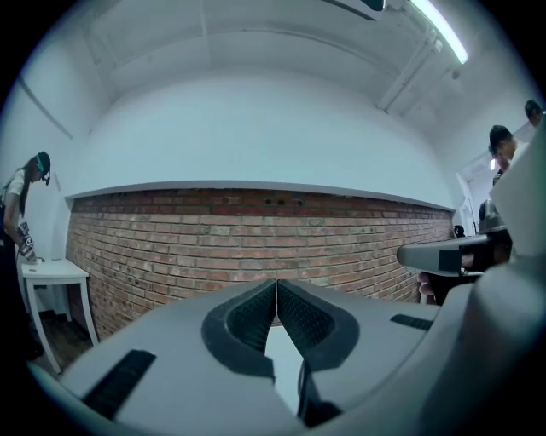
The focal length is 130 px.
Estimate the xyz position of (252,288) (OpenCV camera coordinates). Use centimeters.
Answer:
(-1.7, 5.5, 8.9)

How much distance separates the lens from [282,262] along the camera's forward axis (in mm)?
657

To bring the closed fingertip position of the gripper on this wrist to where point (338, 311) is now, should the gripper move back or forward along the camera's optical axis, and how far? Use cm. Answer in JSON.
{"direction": "back", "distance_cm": 5.5}

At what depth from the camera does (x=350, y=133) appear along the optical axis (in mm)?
821

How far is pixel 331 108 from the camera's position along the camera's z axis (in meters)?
0.886

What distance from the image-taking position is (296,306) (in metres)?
0.080

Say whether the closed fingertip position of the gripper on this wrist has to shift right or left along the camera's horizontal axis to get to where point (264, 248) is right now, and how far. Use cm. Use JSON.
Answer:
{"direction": "left", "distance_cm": 6.0}

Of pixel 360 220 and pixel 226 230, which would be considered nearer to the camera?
pixel 226 230

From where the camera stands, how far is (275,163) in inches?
25.39

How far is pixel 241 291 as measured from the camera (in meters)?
0.082

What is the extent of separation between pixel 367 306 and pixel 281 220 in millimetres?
662

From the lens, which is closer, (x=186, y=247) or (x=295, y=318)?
(x=295, y=318)

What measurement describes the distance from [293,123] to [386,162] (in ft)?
2.663

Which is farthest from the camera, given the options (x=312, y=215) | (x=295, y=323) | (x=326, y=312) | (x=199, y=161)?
(x=312, y=215)

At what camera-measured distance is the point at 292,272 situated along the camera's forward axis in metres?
0.648

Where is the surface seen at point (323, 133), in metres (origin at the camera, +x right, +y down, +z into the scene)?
(0.336, -0.569, 0.764)

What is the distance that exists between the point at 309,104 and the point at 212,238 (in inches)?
48.50

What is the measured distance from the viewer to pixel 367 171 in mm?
737

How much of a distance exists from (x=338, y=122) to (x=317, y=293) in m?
1.208

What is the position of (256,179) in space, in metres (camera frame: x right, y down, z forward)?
(-0.089, -0.178, 0.608)

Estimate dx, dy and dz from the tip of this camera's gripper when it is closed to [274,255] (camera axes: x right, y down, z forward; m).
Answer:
(-0.011, 0.159, 0.551)

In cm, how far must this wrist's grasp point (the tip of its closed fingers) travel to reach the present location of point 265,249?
57.1

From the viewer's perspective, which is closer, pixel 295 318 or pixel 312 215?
pixel 295 318

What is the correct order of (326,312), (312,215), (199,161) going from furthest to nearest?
(312,215) > (199,161) > (326,312)

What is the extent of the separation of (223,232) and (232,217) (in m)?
0.091

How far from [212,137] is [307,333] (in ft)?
2.865

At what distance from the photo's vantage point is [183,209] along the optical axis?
65.7 centimetres
